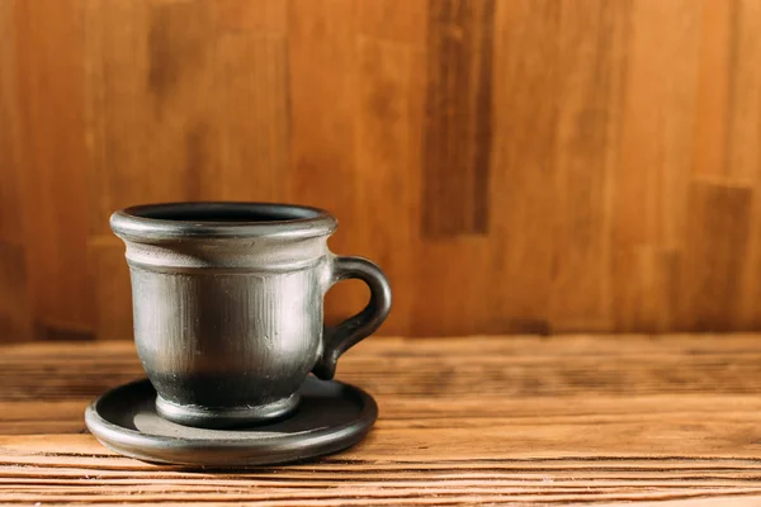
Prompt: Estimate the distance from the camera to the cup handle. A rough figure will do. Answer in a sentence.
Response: The distance from the camera to the cup handle is 63cm.

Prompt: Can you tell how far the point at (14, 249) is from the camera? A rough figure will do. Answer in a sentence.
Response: The z-distance from the camera to the point at (14, 249) is 76cm.

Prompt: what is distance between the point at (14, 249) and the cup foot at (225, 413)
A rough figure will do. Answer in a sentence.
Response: The distance of the point at (14, 249) from the cup foot at (225, 413) is about 22cm.

